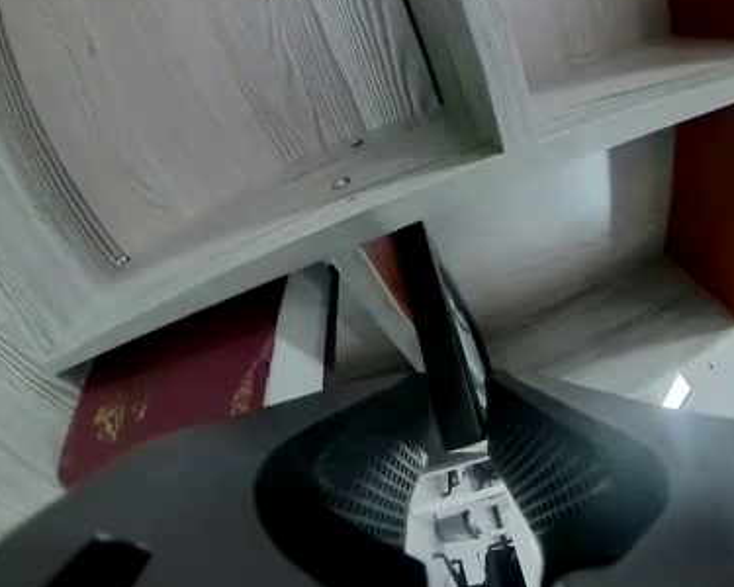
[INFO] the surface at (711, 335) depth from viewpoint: 0.17 meters.
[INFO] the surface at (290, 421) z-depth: 0.08 meters.
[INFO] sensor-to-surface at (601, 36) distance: 0.12 meters.
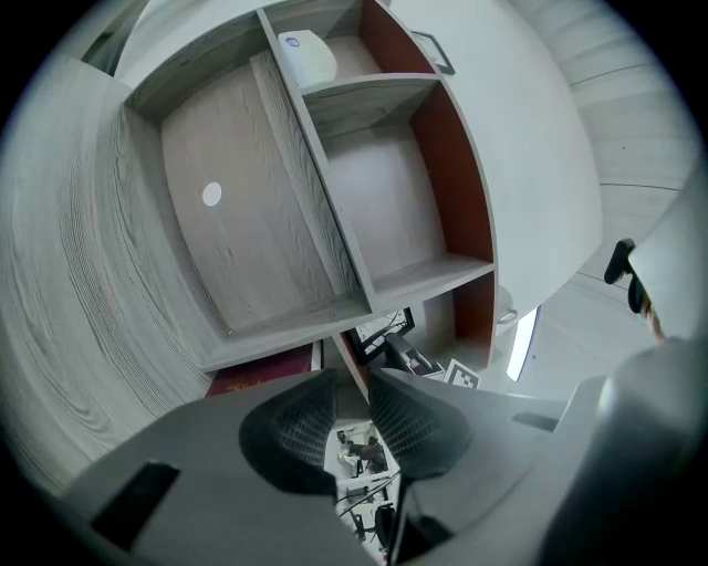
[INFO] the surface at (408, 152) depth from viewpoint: 0.29 meters.
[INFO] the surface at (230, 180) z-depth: 0.28 meters.
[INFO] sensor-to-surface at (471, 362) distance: 0.33 meters.
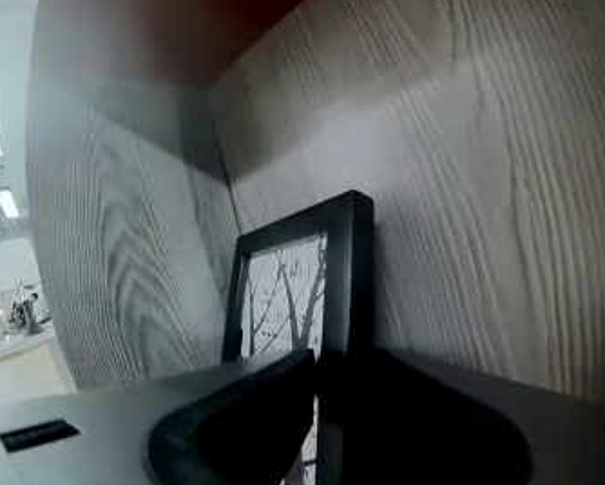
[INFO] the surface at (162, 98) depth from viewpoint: 0.18 meters.
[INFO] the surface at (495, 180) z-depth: 0.09 meters.
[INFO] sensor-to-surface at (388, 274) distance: 0.14 meters.
